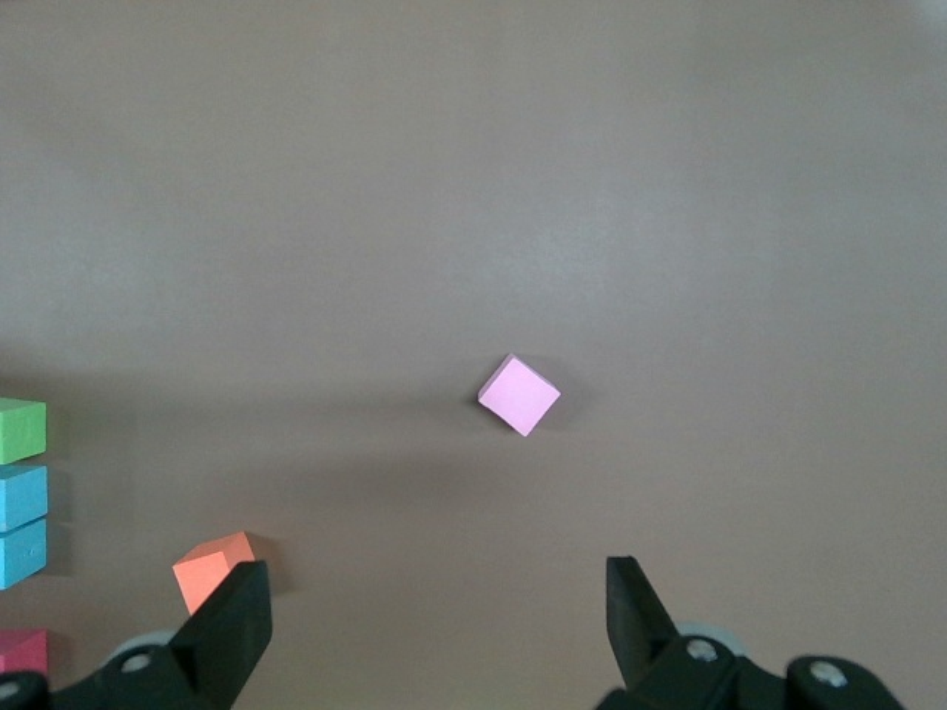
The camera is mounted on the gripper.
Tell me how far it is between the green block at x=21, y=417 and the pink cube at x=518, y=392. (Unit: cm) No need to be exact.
Looks like 55 cm.

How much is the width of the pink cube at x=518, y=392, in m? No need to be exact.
Around 0.07 m, I'd say.

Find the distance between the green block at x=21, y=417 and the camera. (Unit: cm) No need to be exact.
That's 63 cm.

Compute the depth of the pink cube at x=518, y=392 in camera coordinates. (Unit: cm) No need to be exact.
Roughly 59 cm.

